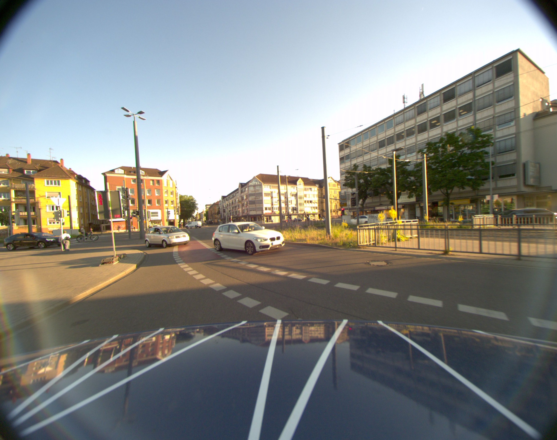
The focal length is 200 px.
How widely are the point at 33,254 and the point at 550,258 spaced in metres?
27.4

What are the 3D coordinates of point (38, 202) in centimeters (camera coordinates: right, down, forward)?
(-5977, -492, 4856)

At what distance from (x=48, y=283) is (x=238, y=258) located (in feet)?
19.9

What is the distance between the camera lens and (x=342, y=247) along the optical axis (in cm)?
853

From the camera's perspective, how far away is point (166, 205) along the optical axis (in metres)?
64.5

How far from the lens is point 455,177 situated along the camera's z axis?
22568mm

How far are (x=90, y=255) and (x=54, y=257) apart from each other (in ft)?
9.72

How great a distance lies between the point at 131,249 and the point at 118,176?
57488 mm

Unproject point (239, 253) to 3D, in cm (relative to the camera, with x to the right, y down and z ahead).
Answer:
(-199, 155, 977)

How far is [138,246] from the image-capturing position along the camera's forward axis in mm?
16382

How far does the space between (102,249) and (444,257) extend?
21848mm

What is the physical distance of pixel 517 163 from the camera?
2296 cm

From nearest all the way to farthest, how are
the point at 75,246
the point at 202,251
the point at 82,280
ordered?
the point at 82,280 → the point at 202,251 → the point at 75,246

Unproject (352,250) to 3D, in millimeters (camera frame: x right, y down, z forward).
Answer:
(2952, 1154, 7874)

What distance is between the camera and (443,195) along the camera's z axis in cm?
2973

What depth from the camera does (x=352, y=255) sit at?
716 centimetres

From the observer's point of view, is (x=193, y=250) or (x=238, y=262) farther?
(x=193, y=250)

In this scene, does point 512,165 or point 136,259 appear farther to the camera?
point 512,165

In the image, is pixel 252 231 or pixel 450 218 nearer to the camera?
pixel 252 231

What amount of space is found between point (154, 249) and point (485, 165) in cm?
3536

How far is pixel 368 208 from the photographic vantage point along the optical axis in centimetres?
4020

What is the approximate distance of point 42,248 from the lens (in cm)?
1756

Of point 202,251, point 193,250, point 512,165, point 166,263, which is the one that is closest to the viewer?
point 166,263
